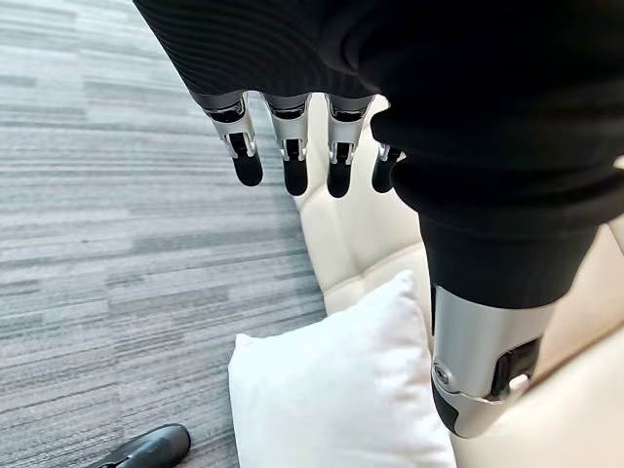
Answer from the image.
<question>quick q: the spot at column 297, row 339 farther from cam than the spot at column 291, row 70? Reply YES or NO.</question>
<answer>YES</answer>
<question>Which has more distance from the camera: the spot at column 185, row 185 or the spot at column 529, row 413?</question>
<answer>the spot at column 185, row 185</answer>
<question>does the spot at column 600, row 382 sit further than 20 cm away from the lens
Reply YES or NO.</question>
<answer>YES</answer>
<question>How far from the camera would you say the spot at column 175, row 214 is? No need to be exact.</question>
<answer>63 cm</answer>
<question>Where along the depth axis is the spot at column 253, row 385, counting from the camera? No need to be exact.</question>
<answer>49 cm</answer>
